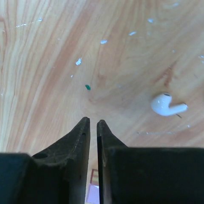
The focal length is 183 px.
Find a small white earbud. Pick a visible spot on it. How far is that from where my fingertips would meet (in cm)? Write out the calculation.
Where the fingertips would meet: at (92, 123), depth ~ 14.9 cm
Small white earbud: at (166, 105), depth ~ 15.4 cm
Forward = object depth - fingertip depth = 15.4 - 14.9 = 0.5 cm
Right of the fingertips ~ 6.2 cm
Down from the fingertips ~ -1.4 cm
Total distance = sqrt(forward**2 + right**2 + down**2) = sqrt(0.5**2 + 6.2**2 + (-1.4)**2) = 6.4 cm
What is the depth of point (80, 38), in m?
0.134
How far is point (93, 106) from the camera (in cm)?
17.5
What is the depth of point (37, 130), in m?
0.211
